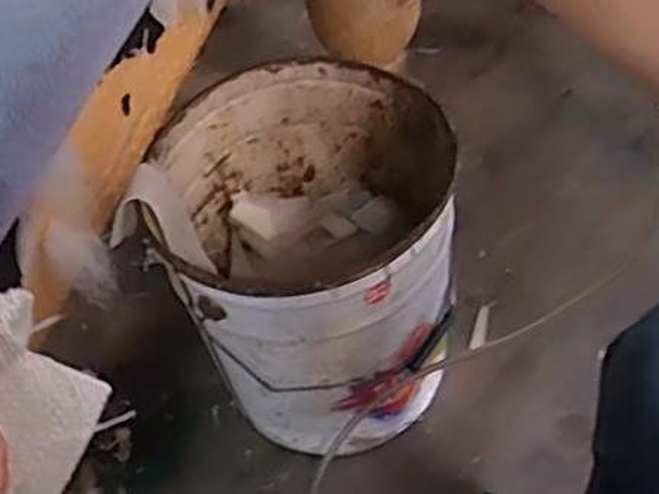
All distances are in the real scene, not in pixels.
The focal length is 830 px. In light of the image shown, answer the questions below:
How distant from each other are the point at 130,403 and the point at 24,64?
761 millimetres

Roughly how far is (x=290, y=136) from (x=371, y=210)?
4.94 inches

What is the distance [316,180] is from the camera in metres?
0.987

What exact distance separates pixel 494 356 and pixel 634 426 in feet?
1.626

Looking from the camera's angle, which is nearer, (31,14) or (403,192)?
(31,14)

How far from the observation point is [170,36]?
39.9cm

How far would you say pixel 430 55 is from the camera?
139.7 centimetres

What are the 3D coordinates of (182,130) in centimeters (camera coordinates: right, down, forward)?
(-15.0, -11.9, 84.1)

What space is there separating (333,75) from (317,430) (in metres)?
0.393

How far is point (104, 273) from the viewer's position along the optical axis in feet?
1.099

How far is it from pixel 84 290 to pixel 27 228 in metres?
0.045

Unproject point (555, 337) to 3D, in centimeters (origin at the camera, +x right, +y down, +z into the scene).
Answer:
(26.4, 10.5, 98.3)

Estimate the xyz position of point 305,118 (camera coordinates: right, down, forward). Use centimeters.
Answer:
(-2.7, -14.4, 93.1)

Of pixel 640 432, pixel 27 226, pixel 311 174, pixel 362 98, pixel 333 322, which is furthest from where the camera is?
pixel 311 174

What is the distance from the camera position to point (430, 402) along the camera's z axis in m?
0.983

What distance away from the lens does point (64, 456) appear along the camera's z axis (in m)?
0.231

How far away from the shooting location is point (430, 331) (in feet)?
2.832

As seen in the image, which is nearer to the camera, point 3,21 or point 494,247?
point 3,21

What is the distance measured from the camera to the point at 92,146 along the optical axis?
34.7 cm

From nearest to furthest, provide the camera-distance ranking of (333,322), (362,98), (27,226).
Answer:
(27,226) → (333,322) → (362,98)

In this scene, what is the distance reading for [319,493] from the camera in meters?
0.920

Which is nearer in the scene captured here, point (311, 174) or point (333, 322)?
point (333, 322)

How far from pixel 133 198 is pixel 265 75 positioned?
213 millimetres
